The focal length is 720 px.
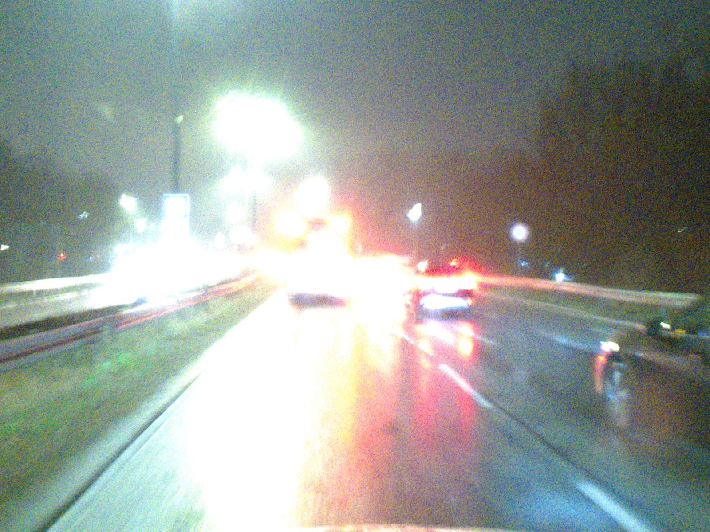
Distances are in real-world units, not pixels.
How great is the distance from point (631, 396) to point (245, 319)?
13.9 meters

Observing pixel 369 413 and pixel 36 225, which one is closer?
pixel 369 413

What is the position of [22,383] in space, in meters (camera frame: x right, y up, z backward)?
(-3.42, -1.16, -7.33)

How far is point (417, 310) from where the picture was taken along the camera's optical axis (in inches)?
824

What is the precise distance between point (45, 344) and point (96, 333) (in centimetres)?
166

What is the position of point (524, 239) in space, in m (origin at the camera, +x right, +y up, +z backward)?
(7.83, 1.18, -33.27)

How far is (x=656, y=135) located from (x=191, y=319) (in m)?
24.2

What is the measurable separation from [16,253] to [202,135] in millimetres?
27153

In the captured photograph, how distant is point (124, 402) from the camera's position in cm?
774

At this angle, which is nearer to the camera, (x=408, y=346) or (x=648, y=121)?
(x=408, y=346)

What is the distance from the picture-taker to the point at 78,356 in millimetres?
9448

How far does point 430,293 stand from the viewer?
20.9m

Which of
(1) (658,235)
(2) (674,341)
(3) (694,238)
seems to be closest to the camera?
(2) (674,341)

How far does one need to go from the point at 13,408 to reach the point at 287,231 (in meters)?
20.5

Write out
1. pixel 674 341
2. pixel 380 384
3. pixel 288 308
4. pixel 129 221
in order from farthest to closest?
pixel 288 308, pixel 129 221, pixel 380 384, pixel 674 341

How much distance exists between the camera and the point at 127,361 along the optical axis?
10.2 metres

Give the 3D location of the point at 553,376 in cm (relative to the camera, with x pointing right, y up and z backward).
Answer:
(280, -148, -1015)

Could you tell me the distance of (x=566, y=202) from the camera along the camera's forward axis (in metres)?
37.6

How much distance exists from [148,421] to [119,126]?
11269 mm

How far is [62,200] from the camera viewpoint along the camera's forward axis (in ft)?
193

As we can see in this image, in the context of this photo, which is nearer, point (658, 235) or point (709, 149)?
point (709, 149)

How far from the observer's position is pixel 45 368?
865cm

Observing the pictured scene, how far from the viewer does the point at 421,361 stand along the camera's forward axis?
1174cm
